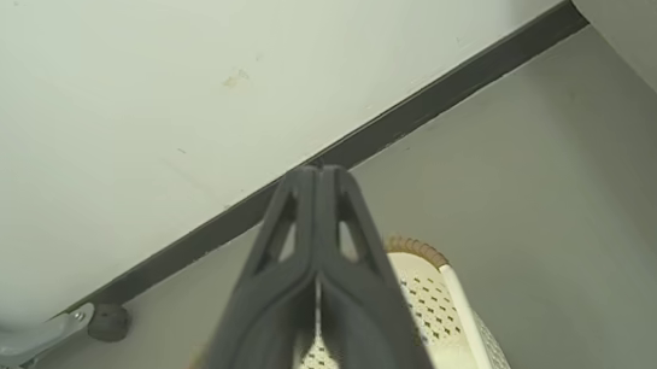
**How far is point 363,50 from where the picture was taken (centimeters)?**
69.7

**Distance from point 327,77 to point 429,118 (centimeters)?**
14.7

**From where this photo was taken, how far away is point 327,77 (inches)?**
28.3

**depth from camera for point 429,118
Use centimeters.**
76.6

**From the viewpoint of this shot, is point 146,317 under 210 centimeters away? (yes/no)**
Yes.

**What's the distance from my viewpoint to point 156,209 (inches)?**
33.5

